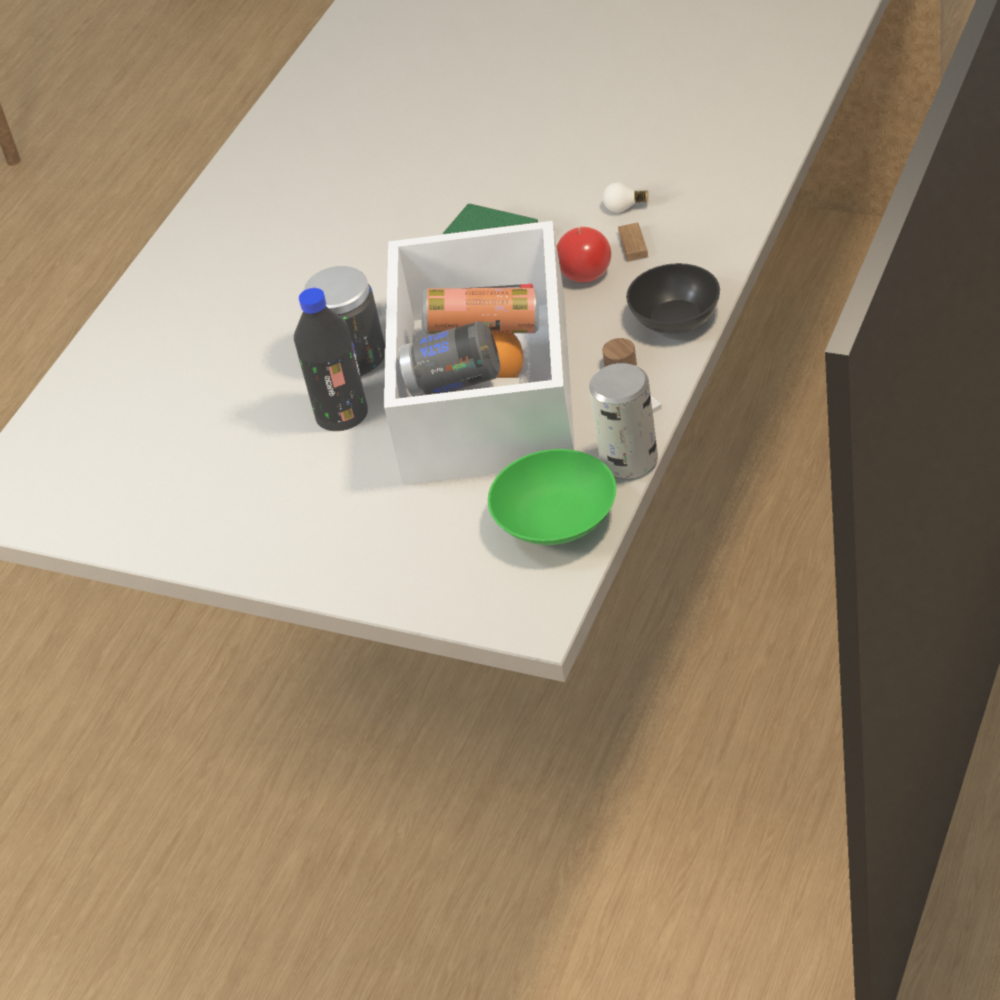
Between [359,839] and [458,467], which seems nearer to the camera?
[458,467]

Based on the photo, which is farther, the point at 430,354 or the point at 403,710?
the point at 403,710

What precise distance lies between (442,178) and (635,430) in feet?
2.172

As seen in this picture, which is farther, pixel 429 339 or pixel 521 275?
pixel 521 275

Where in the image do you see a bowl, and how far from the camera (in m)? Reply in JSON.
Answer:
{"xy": [552, 496], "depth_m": 2.418}

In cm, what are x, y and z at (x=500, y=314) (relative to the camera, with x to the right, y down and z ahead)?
(0.1, -21.5, 249.2)

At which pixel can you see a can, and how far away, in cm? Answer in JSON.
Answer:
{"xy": [624, 420], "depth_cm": 235.9}

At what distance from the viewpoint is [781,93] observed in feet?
9.559

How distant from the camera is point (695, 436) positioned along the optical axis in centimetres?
337.5

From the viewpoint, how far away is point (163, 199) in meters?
4.034

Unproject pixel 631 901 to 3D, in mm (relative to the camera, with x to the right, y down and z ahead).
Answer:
(169, 517, 2775)

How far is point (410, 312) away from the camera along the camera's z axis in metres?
2.644

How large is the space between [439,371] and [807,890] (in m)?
0.861

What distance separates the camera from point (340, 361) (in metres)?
2.484

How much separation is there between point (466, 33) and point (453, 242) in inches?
25.71

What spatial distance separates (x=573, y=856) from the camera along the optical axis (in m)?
2.838

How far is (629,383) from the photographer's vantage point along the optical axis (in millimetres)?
2357

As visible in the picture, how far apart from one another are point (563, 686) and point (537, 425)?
2.384ft

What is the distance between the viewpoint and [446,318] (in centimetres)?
249.2
